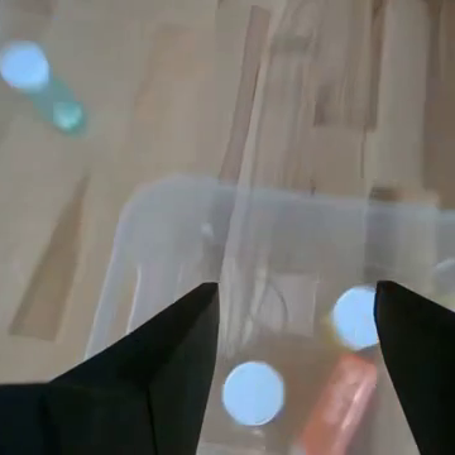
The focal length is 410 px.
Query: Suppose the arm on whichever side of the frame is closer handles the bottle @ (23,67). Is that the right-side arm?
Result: no
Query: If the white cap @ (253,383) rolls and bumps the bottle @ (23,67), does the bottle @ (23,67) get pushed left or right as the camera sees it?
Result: left
